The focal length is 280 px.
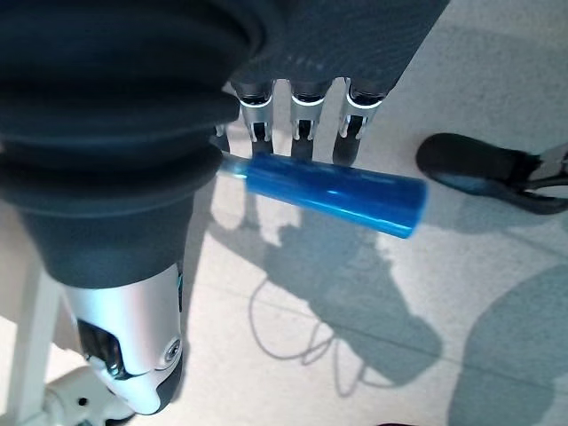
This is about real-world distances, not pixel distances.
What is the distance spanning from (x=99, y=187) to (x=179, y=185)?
1.8cm

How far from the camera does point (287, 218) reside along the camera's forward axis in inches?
20.59

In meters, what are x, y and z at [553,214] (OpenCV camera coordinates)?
(0.458, -0.020, 0.451)

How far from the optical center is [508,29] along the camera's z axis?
0.454 meters

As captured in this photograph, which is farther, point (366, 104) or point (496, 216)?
point (496, 216)

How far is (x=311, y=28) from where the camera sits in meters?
0.071

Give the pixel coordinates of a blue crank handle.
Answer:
(336, 191)

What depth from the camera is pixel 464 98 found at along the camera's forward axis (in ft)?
1.547

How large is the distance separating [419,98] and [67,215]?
0.561 meters

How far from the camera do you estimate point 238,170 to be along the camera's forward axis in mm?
159

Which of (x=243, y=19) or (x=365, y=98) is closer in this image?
(x=243, y=19)

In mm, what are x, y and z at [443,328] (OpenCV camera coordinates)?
(294, 174, 480)

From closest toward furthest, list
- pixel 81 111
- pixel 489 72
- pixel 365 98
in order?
1. pixel 81 111
2. pixel 365 98
3. pixel 489 72

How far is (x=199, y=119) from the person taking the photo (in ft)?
0.205

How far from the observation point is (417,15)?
68 mm

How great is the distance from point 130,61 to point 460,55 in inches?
23.51

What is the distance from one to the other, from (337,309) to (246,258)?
0.191 meters

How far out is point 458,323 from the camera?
1.566 ft
